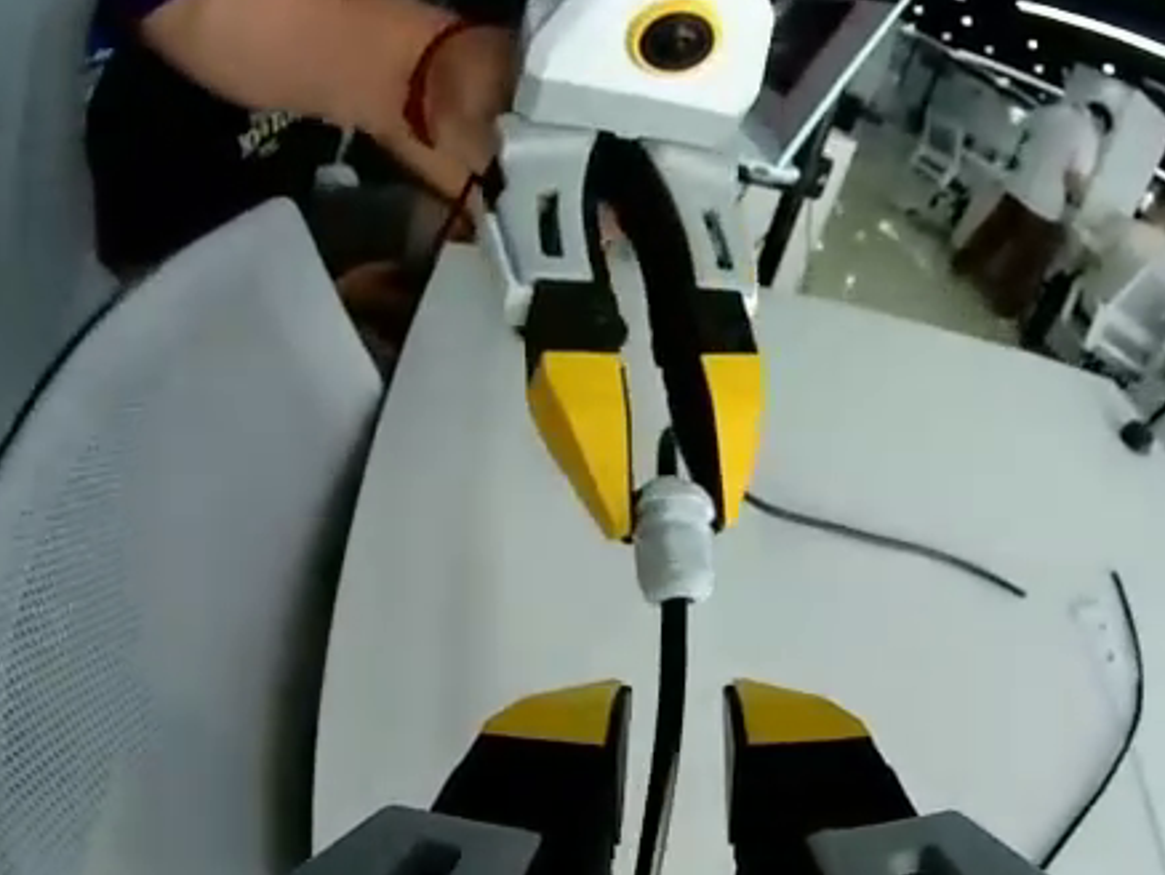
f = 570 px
[INFO] grip width for the gland at column 678, row 534: 19 millimeters
[INFO] the gland at column 678, row 534 z distance from camera: 128 millimeters
